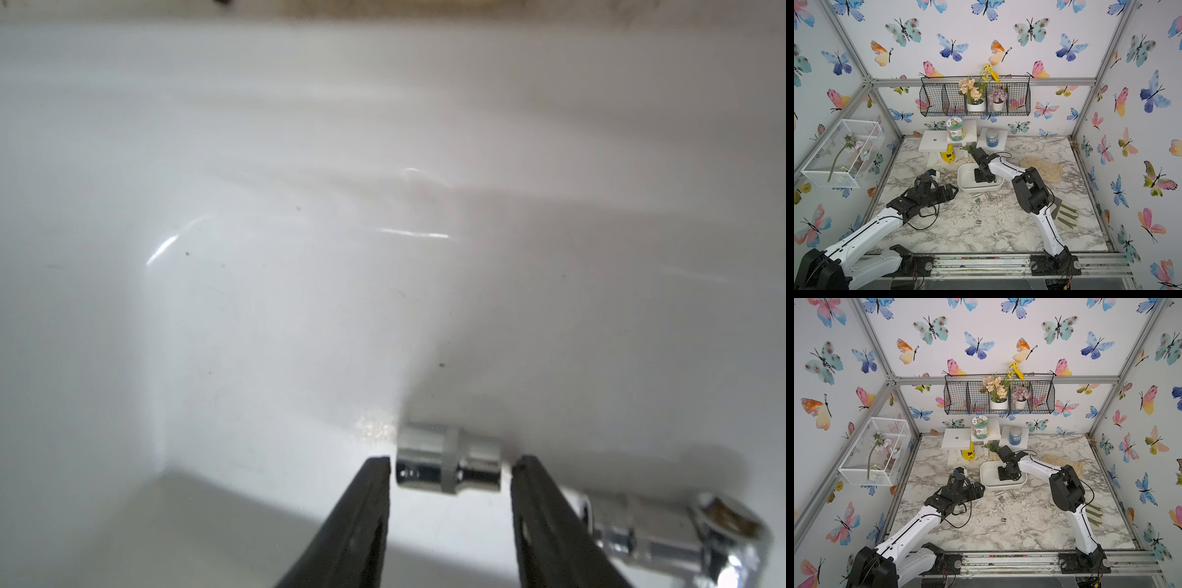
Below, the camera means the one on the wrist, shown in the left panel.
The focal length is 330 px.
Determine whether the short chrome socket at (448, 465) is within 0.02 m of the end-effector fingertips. yes
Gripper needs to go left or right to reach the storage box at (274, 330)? left
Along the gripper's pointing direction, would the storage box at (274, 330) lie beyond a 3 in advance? no
